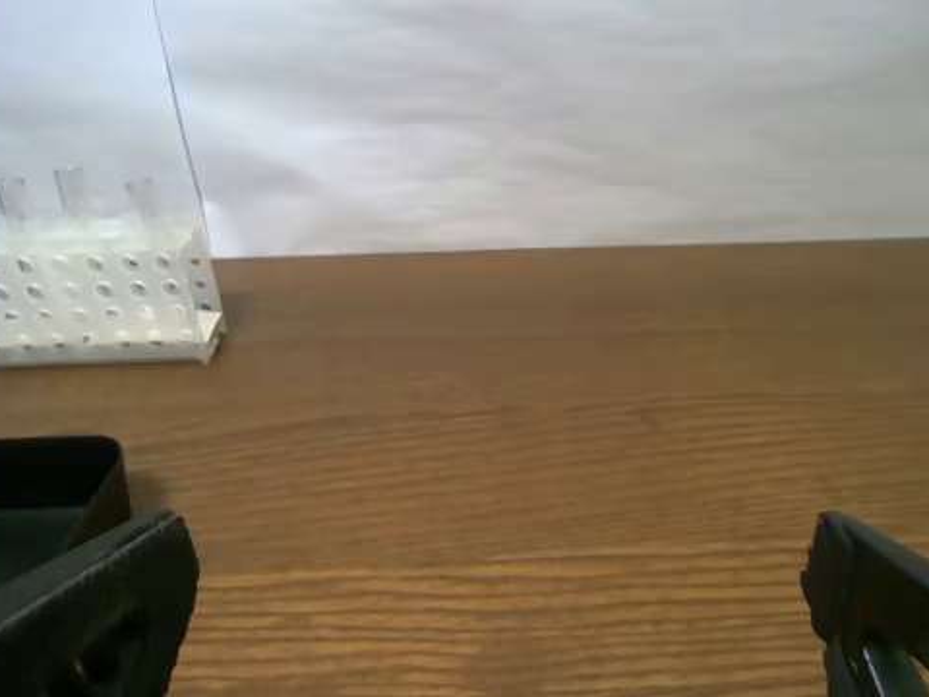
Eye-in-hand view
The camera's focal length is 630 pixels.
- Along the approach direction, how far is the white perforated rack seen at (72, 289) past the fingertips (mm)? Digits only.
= 288
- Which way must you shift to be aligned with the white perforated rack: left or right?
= left
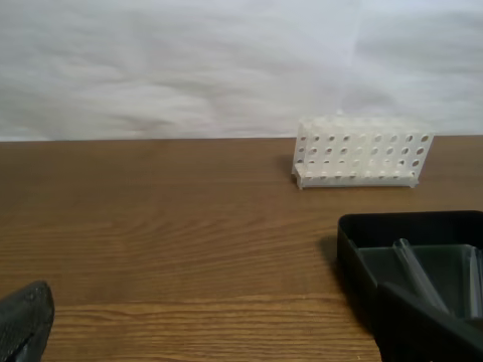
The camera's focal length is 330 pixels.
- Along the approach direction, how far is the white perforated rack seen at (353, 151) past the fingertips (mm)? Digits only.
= 364
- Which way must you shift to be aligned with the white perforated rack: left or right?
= right
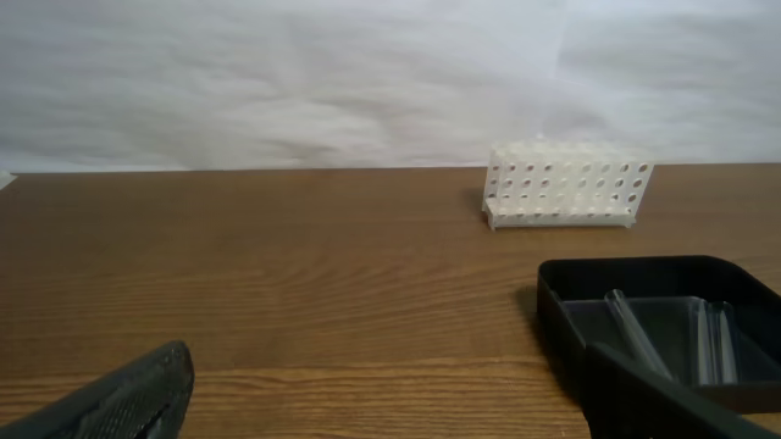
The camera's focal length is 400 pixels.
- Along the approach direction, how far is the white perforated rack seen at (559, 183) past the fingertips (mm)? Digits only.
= 364
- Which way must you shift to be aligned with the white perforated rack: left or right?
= right
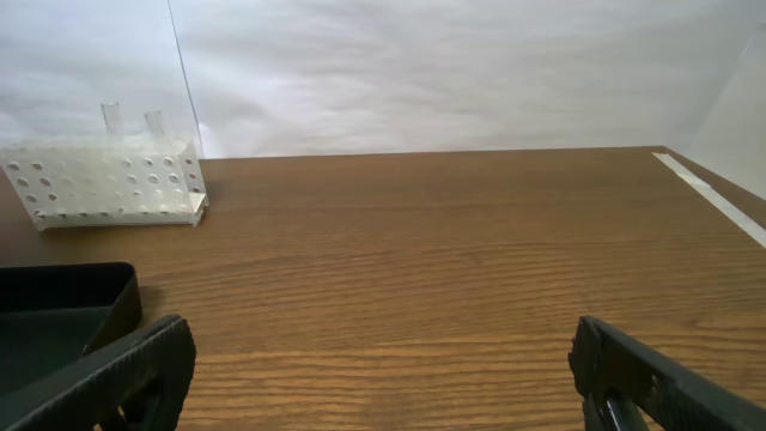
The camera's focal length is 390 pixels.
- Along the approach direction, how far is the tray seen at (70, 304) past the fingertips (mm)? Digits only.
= 150
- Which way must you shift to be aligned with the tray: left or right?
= left
